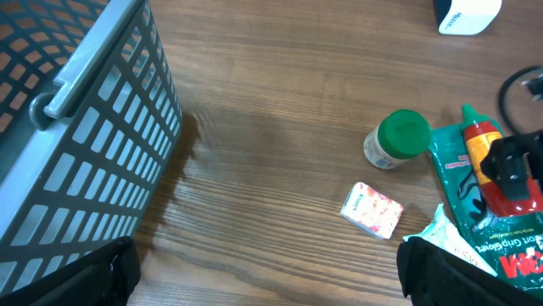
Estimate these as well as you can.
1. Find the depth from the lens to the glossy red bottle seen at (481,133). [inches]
15.7 inches.
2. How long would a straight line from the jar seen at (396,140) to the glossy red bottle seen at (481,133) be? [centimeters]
The distance is about 14.3 centimeters.
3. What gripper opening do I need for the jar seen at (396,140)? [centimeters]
6.3 centimeters wide.
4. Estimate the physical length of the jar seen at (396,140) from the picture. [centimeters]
Around 9.9 centimeters long.
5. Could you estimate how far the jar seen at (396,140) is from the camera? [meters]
It's about 0.369 meters away.
